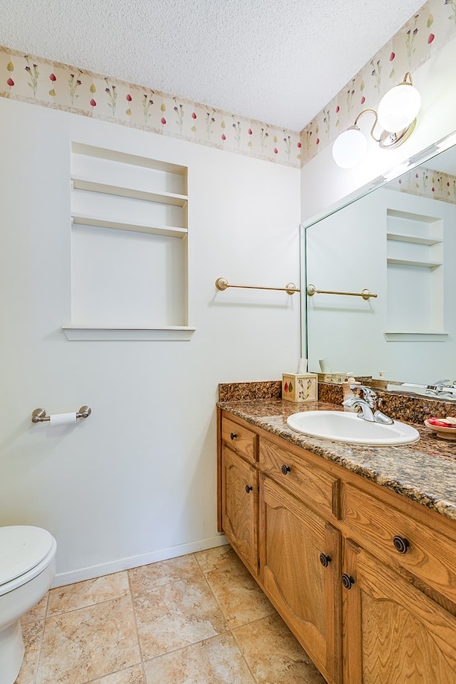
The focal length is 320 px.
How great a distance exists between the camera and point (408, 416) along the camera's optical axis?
4.40 feet

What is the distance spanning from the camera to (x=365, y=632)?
0.82m

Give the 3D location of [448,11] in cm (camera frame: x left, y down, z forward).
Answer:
(-82, -124, 119)

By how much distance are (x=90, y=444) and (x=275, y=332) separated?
1.20 metres

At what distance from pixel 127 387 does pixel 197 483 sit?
68 centimetres

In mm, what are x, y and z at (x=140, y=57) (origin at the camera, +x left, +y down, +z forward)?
(417, -1357, 1511)

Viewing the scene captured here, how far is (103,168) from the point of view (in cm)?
165

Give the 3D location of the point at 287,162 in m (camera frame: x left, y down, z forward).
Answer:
(-0.38, -1.14, 2.02)

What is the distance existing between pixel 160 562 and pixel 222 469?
1.88 feet

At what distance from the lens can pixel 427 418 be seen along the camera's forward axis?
1.26 meters

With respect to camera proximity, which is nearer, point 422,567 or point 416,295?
point 422,567

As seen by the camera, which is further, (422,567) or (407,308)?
(407,308)

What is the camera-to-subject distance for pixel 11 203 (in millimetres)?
1441

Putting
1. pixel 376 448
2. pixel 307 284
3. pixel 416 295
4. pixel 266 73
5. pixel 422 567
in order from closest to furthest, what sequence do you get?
1. pixel 422 567
2. pixel 376 448
3. pixel 416 295
4. pixel 266 73
5. pixel 307 284

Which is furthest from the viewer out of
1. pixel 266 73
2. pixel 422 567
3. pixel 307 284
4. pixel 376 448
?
pixel 307 284

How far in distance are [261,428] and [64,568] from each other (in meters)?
1.20

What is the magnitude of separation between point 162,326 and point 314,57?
1492mm

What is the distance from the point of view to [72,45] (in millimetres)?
1444

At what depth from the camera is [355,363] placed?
171 cm

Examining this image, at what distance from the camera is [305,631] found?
1048mm

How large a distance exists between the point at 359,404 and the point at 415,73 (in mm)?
1378

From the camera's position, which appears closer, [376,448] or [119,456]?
[376,448]

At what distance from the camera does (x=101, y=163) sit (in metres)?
1.65
